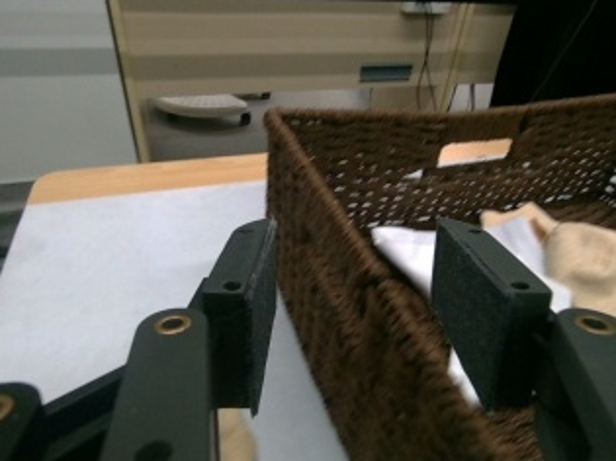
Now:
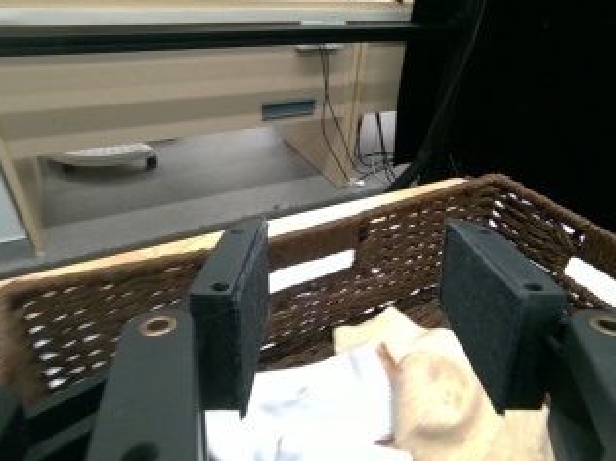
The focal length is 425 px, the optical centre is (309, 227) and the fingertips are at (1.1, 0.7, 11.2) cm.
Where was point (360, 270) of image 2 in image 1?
[514, 160]
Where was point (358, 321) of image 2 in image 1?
[502, 210]
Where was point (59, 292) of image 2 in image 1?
[303, 122]
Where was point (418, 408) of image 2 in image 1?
[574, 259]
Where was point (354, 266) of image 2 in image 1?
[509, 157]
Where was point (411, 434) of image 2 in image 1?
[568, 277]
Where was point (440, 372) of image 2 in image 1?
[590, 240]
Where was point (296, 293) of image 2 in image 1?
[458, 171]
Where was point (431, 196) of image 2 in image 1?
[586, 101]
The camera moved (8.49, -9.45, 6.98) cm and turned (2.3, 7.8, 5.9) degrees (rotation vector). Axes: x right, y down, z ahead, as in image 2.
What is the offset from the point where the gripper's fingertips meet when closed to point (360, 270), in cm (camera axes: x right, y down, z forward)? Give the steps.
In image 1: (514, 160)
Lens distortion: small
Without the rotation = (514, 160) rotated by (-2.3, -7.8, -5.9) degrees = (439, 164)
Shift in y = 164 - 270 = -106 px
Pixels from centre = 164 - 227 = -63 px
Depth = (focal length * move down - pixels from centre * move ahead) / shift = (425 * (-9.45) - (-63) * 6.98) / (-106) = (-4016.25 - (-439.74)) / (-106) = -3576.51 / (-106) = 33.7 cm
Right of the camera = (x - centre x) * depth / focal length = (360 - 309) * 33.7 / 425 = 4.0 cm
Down from the camera = (y - centre y) * depth / focal length = (270 - 227) * 33.7 / 425 = 3.4 cm
Offset = (right, down, depth) - fingertips = (4.0, 3.4, 33.7) - (1.1, 0.7, 11.2) = (2.9, 2.7, 22.5) cm
Between the fingers? no
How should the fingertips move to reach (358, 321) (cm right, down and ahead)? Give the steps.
In image 1: (502, 210)
Lens distortion: small
Without the rotation = (502, 210) rotated by (-2.3, -7.8, -5.9) degrees = (434, 212)
Shift in y = 212 - 321 = -109 px
Pixels from centre = 212 - 227 = -15 px
Depth = (focal length * move down - pixels from centre * move ahead) / shift = (425 * (-9.45) - (-15) * 6.98) / (-109) = (-4016.25 - (-104.7)) / (-109) = -3911.55 / (-109) = 35.9 cm
Right of the camera = (x - centre x) * depth / focal length = (358 - 309) * 35.9 / 425 = 4.1 cm
Down from the camera = (y - centre y) * depth / focal length = (321 - 227) * 35.9 / 425 = 7.9 cm
Offset = (right, down, depth) - fingertips = (4.1, 7.9, 35.9) - (1.1, 0.7, 11.2) = (3.0, 7.2, 24.7) cm
Between the fingers? no
